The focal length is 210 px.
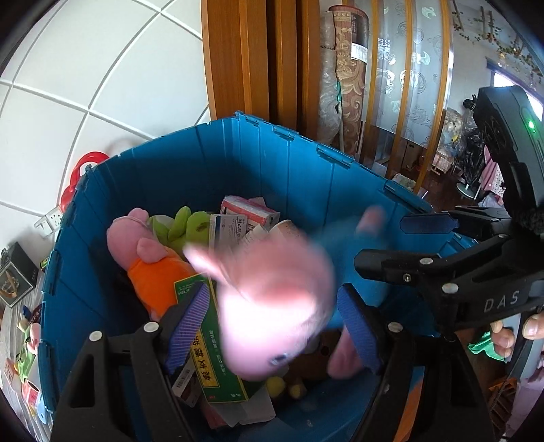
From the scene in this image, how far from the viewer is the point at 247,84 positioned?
53.4cm

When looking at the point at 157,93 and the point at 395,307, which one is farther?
the point at 157,93

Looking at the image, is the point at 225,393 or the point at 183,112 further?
the point at 183,112

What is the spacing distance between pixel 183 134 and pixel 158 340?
1.446 feet

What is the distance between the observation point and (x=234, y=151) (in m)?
0.475

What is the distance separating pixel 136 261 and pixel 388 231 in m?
0.330

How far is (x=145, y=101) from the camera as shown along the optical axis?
480 millimetres

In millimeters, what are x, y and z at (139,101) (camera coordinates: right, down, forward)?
(-409, -396, 470)

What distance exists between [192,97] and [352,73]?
25.54 inches

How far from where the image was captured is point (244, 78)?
523 mm

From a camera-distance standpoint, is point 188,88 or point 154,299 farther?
point 188,88

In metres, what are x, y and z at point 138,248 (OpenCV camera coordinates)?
(-0.173, 0.027, 0.237)

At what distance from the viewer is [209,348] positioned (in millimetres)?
197

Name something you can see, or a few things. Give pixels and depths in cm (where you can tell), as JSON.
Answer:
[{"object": "pink plush pig", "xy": [272, 306]}, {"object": "green plush", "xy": [184, 224], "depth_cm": 34.9}, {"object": "green box", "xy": [211, 340], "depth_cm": 20.0}]

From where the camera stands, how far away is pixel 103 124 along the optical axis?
1.491 feet

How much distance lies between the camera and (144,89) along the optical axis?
45.3cm

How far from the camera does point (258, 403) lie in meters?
0.200

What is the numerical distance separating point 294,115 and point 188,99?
0.371m
